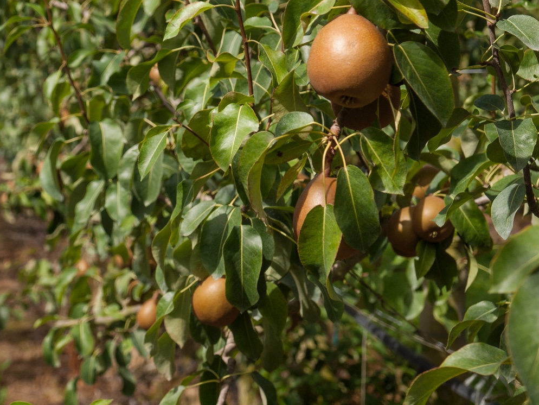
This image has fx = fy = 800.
Out of the brown pear at [350, 62] and the green leaf at [243, 266], which is closer in?
brown pear
how long the green leaf at [243, 266] in real life
Report lengths in cm. Just the number.
8.0
How wide is the brown pear at [350, 62], so I know how far to open the claw? Report lengths in cm. Just the number.
6.9
Using depth, how far is the green leaf at [243, 266] from the brown pear at [350, 62]? Report lengths in cm. Just the number.
22.7
